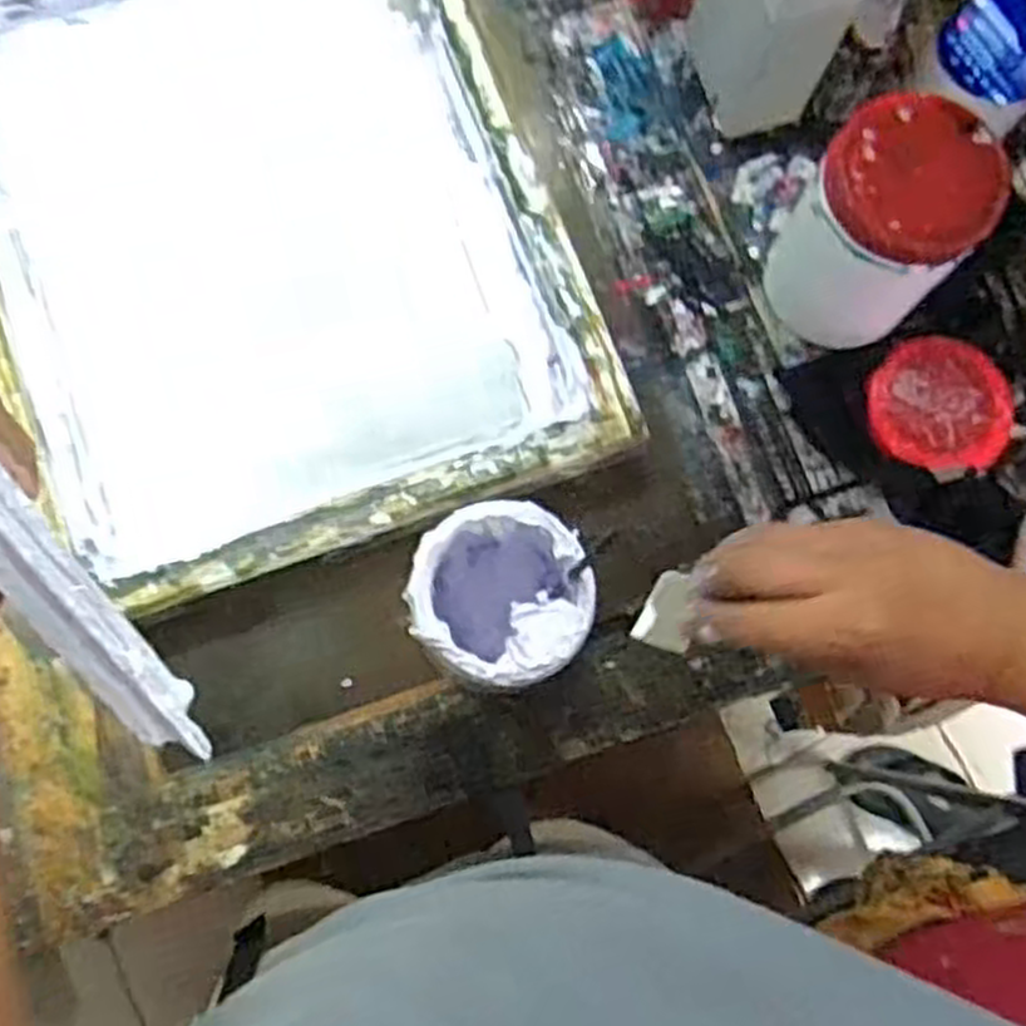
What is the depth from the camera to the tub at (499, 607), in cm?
57.9
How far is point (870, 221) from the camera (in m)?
0.59
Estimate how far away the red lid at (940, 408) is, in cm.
68.4
